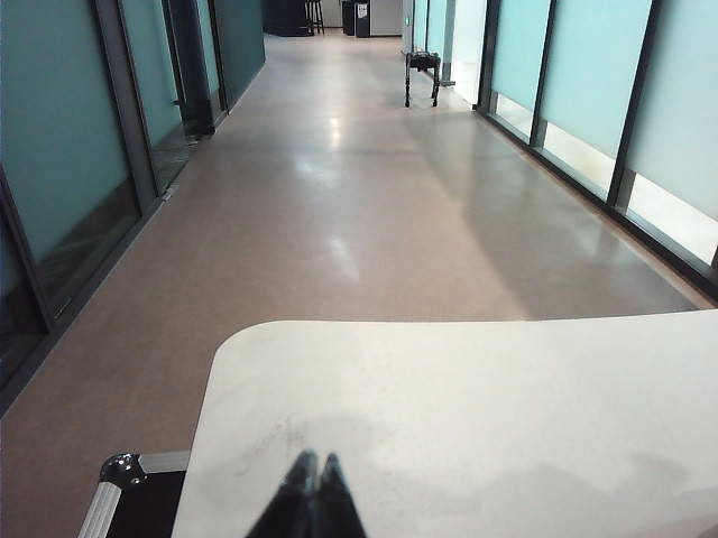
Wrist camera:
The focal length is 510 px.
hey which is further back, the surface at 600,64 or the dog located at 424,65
dog located at 424,65
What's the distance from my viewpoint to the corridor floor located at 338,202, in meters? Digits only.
2.76
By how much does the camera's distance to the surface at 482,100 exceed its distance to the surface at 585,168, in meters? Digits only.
1.61
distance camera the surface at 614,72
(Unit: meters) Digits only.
2.50
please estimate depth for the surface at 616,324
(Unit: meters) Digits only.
0.42
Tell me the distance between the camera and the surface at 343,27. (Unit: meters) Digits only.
7.79
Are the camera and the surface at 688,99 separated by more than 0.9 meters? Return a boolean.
True
